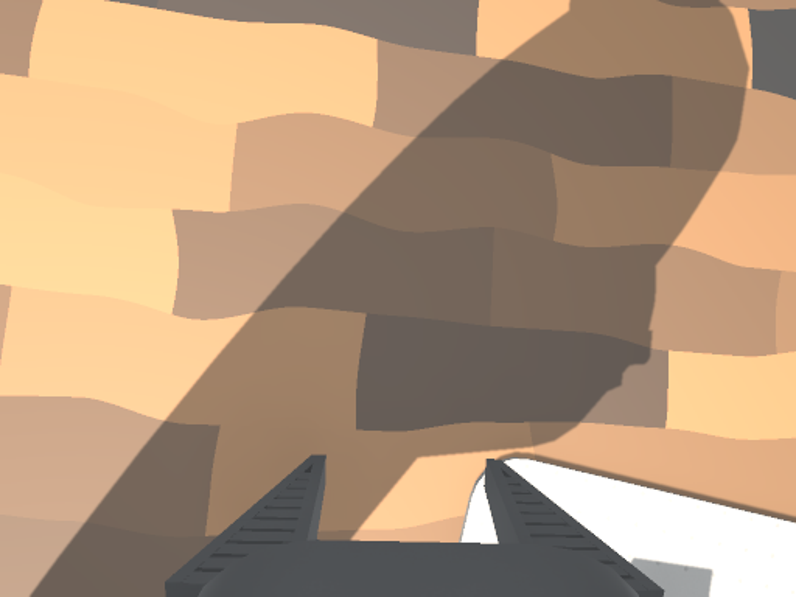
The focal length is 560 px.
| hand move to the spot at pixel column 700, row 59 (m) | right by 0.119, then up by 0.135, then forward by 0.077 |
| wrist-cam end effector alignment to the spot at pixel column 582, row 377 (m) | right by 0.066, then up by 0.019 |
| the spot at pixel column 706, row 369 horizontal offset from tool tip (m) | right by 0.117 |
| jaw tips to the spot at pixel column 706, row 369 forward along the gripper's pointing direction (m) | 0.039 |
